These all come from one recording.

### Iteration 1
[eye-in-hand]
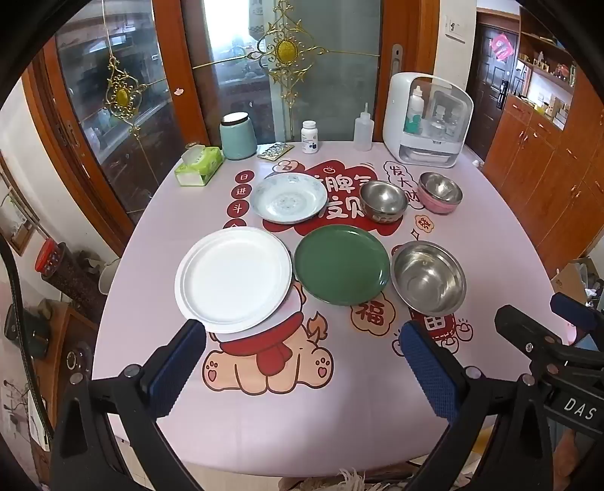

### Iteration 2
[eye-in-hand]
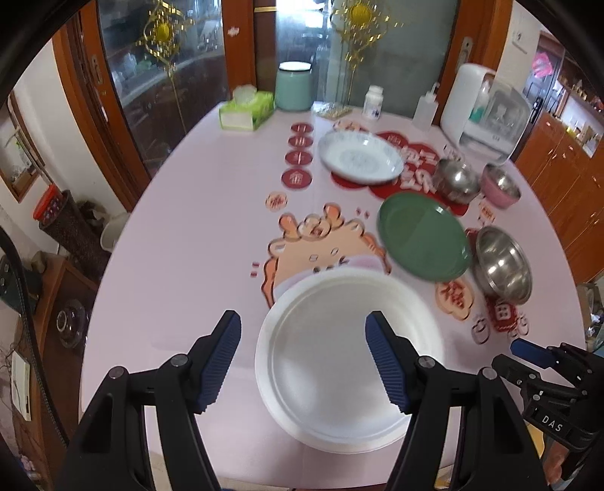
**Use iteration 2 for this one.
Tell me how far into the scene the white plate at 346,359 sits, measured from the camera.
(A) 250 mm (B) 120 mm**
A


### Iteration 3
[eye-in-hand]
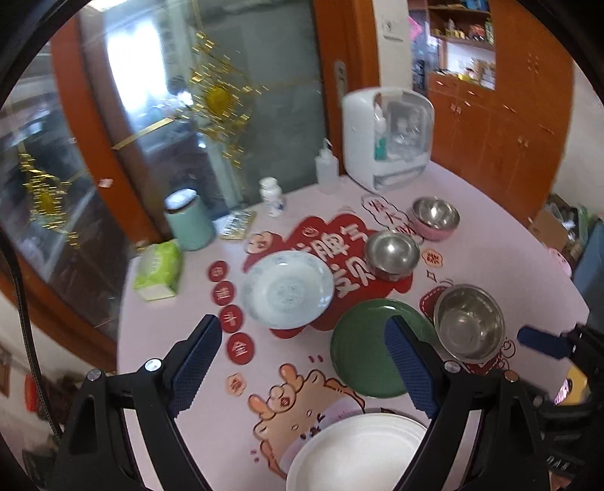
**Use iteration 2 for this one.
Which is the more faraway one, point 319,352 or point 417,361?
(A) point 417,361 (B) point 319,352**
B


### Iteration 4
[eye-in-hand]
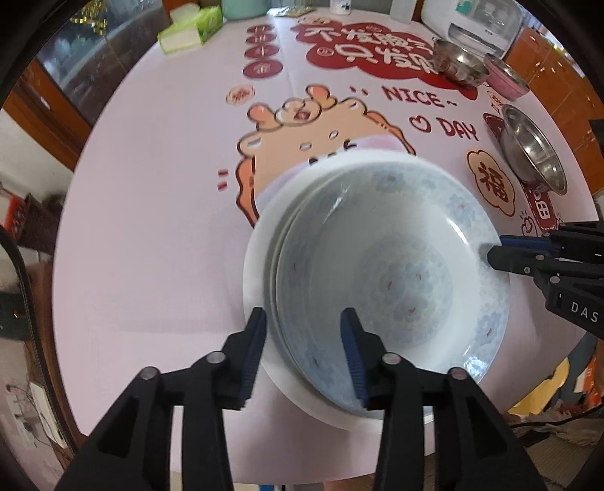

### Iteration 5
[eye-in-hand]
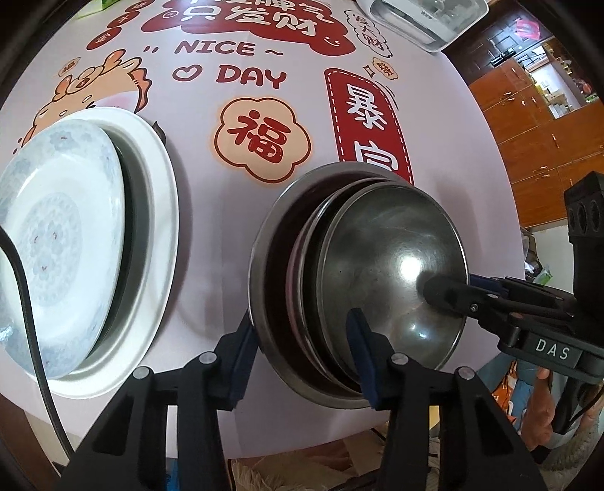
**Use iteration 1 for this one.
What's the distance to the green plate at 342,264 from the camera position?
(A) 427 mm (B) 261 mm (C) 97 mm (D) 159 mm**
A

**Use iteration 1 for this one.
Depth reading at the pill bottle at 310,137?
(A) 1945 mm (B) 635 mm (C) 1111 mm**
B

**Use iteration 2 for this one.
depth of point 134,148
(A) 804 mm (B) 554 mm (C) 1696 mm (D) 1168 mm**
A

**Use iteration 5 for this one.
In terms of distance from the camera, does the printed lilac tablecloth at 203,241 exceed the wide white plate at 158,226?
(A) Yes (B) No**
A

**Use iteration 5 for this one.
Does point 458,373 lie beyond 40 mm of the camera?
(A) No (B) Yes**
B

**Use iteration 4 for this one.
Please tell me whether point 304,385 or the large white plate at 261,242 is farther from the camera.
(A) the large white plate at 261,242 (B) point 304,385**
A

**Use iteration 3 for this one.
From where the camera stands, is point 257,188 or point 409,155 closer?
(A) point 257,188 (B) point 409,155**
B

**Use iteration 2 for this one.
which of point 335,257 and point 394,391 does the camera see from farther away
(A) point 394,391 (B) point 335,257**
B

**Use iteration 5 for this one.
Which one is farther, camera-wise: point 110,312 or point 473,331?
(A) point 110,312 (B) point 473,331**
B

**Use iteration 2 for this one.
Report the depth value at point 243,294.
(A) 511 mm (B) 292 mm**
B

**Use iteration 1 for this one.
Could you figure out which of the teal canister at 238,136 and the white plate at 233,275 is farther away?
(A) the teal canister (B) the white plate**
A

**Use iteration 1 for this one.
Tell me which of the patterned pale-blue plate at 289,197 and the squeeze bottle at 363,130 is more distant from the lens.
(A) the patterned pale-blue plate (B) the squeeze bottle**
B

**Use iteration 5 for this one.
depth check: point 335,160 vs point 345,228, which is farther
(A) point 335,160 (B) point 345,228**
A

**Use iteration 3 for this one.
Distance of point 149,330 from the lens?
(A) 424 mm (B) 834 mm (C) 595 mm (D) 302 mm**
A

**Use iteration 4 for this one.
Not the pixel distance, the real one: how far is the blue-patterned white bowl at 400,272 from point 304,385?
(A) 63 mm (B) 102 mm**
B

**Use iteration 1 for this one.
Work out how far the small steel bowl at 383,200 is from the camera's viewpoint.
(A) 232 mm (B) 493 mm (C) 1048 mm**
B

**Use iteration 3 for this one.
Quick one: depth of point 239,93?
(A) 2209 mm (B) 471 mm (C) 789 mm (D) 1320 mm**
B

